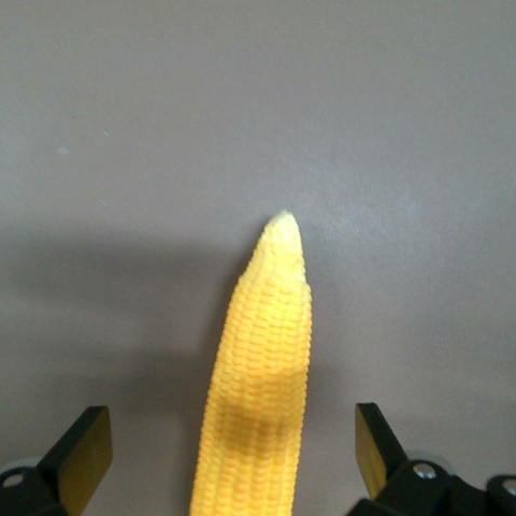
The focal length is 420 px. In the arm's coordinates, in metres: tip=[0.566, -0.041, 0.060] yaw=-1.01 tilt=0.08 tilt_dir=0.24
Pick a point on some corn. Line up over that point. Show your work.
Corn: pixel (262, 354)
Where the gripper would land: (235, 400)
Offset right in the picture ~ 0.012 m
Offset up in the picture ~ 0.019 m
Picture right, in the arm's axes = (cos(yaw), sin(yaw)) = (cos(-1.01), sin(-1.01)) = (0.532, -0.847)
Picture up, in the arm's axes = (-sin(yaw), cos(yaw)) = (0.847, 0.532)
Move = offset right * picture right + offset up * picture up = 0.012 * (0.532, -0.847) + 0.019 * (0.847, 0.532) = (0.022, 0.000) m
New position = tip + move = (0.566, -0.041) + (0.022, 0.000) = (0.588, -0.041) m
Distance to move = sqrt(0.022**2 + 0.000**2) = 0.022 m
Already lined up (within 0.02 m)? 0.022 >= 0.02, so no
